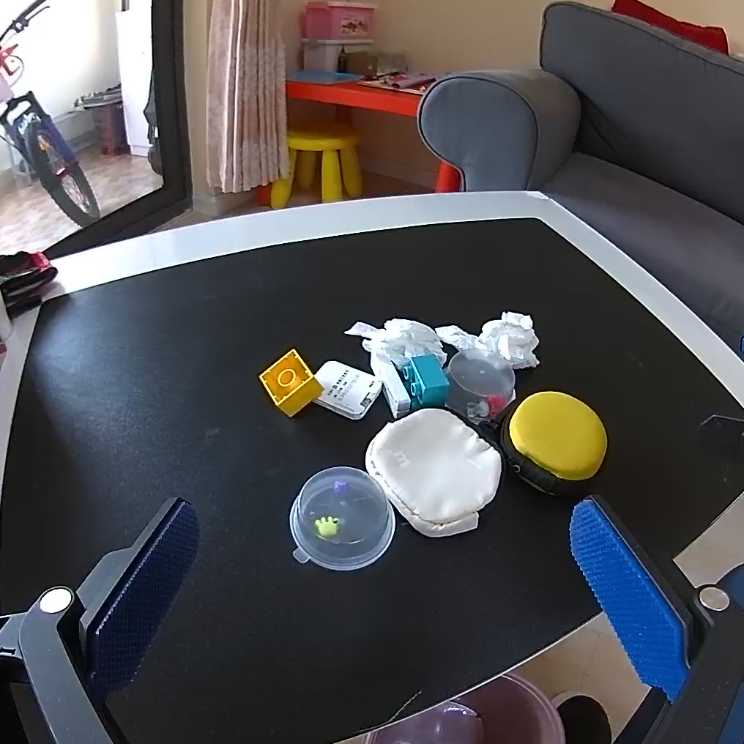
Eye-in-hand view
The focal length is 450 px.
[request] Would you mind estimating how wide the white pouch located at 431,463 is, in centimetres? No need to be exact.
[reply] 8 centimetres
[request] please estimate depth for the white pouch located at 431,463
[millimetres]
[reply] 272 millimetres
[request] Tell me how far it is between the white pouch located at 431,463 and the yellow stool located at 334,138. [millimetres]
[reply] 1372 millimetres
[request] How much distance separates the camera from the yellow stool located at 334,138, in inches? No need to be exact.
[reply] 52 inches
